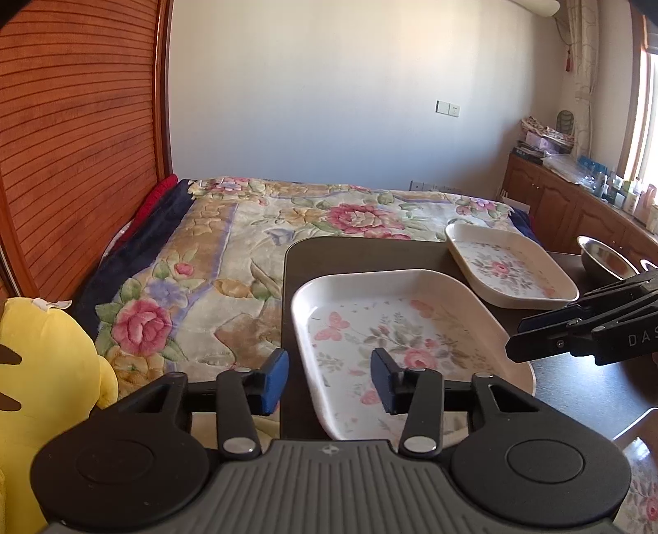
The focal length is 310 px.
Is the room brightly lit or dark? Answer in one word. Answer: Bright
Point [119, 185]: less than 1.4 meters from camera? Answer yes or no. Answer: yes
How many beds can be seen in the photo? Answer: There is one bed.
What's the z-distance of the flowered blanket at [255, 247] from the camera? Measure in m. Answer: 0.78 meters
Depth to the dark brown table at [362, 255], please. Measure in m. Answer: 0.31 meters
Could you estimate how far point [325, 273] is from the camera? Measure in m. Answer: 0.28 meters
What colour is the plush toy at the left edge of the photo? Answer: Yellow with brown markings
